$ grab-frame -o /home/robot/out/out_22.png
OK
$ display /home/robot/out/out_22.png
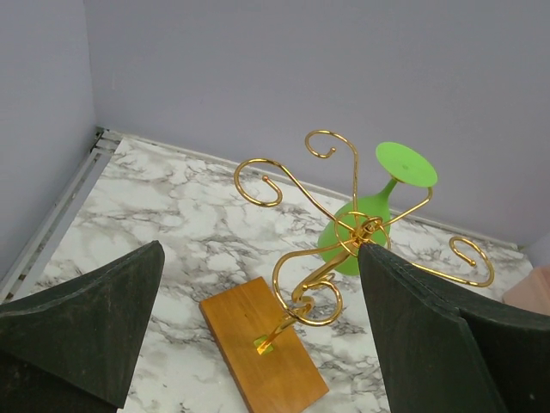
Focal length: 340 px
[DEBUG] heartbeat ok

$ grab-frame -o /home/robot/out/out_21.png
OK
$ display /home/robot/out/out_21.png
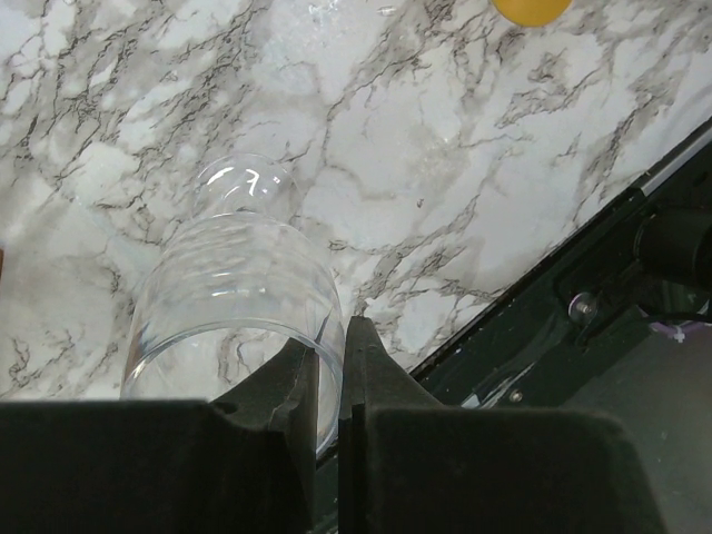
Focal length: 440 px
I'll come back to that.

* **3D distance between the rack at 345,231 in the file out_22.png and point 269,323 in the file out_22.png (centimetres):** 28.3
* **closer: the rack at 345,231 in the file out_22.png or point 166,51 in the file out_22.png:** rack at 345,231 in the file out_22.png
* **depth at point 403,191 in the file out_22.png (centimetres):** 84.3
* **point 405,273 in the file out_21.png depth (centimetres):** 33.8
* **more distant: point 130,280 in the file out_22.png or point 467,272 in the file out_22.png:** point 467,272 in the file out_22.png
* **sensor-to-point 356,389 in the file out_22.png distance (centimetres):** 54.9
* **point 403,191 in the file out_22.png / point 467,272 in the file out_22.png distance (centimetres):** 25.1
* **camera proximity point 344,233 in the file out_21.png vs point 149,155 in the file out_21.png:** point 149,155 in the file out_21.png
